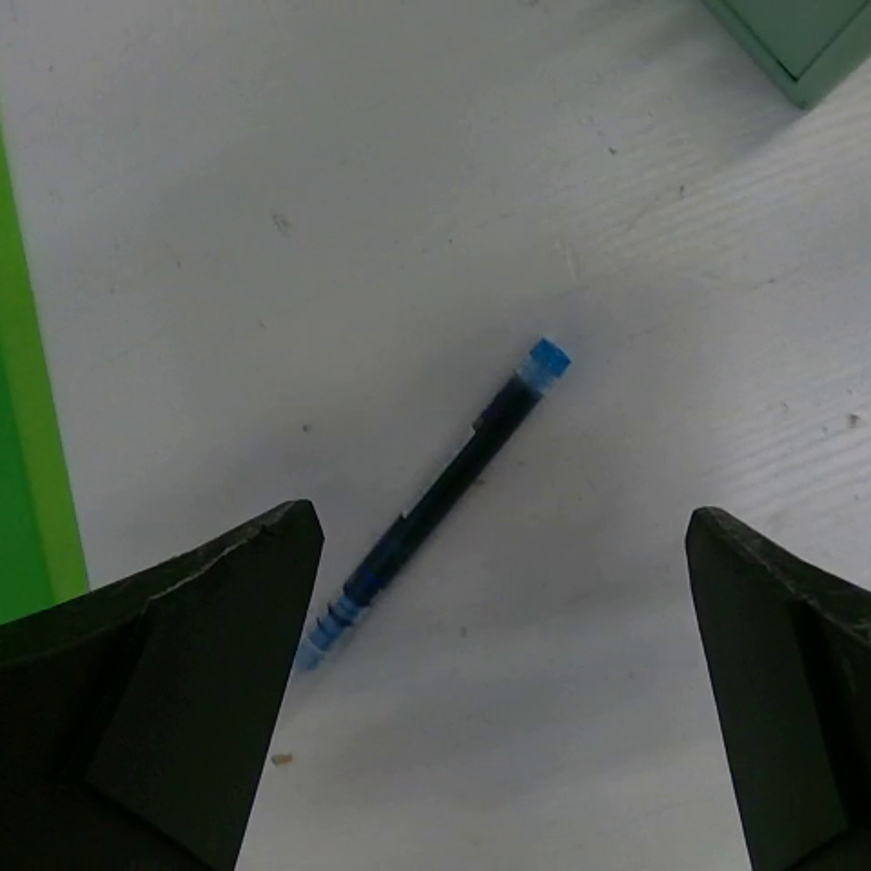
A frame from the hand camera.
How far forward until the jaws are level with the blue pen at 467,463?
about 2.7cm
